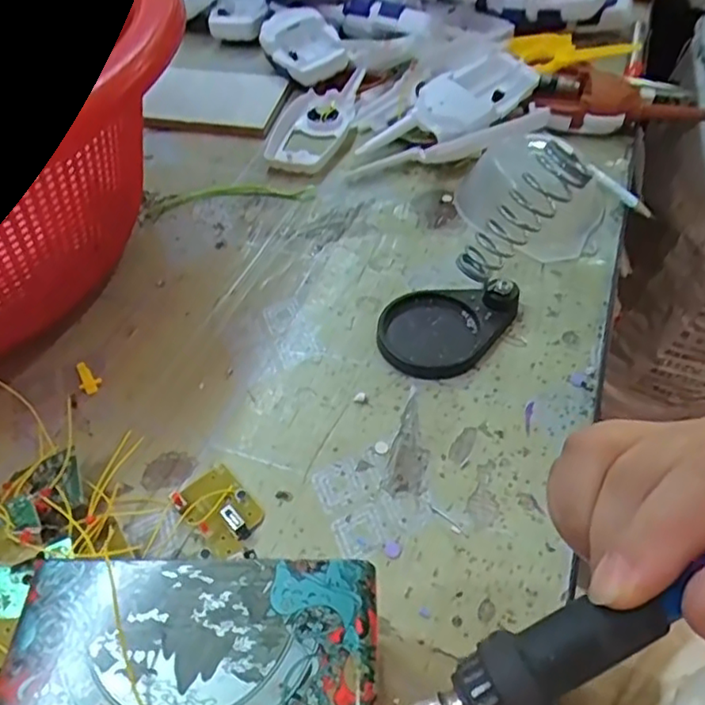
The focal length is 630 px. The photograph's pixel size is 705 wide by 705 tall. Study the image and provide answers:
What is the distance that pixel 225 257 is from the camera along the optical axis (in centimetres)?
45.9

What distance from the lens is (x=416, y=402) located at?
1.205 feet

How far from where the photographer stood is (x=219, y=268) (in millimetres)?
452

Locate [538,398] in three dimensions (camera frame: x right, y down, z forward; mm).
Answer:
(108, 26, 365)

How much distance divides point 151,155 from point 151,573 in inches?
16.84

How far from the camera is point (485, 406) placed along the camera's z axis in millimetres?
364

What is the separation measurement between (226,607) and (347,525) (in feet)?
0.401

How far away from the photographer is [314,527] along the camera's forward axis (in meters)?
0.321

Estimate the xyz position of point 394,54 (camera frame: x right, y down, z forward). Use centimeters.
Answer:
(3.7, -26.0, 54.8)

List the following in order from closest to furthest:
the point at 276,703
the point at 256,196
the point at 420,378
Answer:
the point at 276,703
the point at 420,378
the point at 256,196

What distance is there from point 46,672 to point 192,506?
0.132 meters

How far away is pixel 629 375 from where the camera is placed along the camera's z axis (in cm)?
98.8

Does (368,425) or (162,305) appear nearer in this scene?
(368,425)

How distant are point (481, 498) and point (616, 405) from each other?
31.09 inches

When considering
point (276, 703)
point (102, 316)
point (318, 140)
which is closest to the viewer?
point (276, 703)

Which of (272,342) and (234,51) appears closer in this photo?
(272,342)

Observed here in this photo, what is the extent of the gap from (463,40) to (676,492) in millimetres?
563

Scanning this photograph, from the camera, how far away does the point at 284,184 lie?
0.513 metres

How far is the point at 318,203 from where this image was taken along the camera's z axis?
499 millimetres

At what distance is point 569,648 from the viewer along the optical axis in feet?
0.506

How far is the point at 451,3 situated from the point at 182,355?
0.506 meters

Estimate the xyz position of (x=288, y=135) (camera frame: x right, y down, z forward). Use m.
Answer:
(-0.057, -0.195, 0.562)

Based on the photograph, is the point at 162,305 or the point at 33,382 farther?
the point at 162,305
